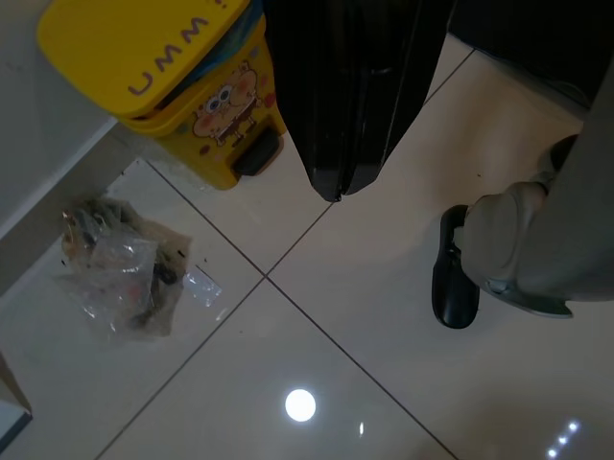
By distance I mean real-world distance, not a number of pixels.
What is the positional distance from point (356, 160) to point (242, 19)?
0.358 metres

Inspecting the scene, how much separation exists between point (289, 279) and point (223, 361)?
0.553ft

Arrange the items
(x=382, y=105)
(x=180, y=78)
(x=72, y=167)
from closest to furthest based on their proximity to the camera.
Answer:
(x=382, y=105)
(x=180, y=78)
(x=72, y=167)

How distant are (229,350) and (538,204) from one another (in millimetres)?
507

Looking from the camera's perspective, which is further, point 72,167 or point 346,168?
point 72,167

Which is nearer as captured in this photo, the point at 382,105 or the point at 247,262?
the point at 382,105

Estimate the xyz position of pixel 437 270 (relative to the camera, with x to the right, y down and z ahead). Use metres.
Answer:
(0.198, 0.069, 0.591)

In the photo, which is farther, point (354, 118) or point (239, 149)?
point (239, 149)

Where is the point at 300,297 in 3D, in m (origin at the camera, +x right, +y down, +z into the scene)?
(-0.011, 0.117, 0.631)

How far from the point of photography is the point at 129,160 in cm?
66.7

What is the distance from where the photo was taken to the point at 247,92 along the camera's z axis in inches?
18.73

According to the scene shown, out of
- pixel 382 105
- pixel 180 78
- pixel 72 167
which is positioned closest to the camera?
pixel 382 105

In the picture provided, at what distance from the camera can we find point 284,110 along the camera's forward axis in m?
0.078

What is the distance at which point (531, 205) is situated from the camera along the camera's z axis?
26.5cm

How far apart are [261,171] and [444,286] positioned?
0.348 meters

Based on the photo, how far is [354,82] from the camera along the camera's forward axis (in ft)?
0.217

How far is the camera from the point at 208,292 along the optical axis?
639 mm

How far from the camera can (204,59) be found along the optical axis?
382mm

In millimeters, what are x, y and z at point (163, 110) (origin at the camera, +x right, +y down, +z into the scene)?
(-139, -111, 374)

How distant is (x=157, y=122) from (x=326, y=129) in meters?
0.344

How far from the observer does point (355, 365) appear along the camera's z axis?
0.602 m

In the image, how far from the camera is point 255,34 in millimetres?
399

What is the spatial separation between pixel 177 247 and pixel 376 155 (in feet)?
2.016
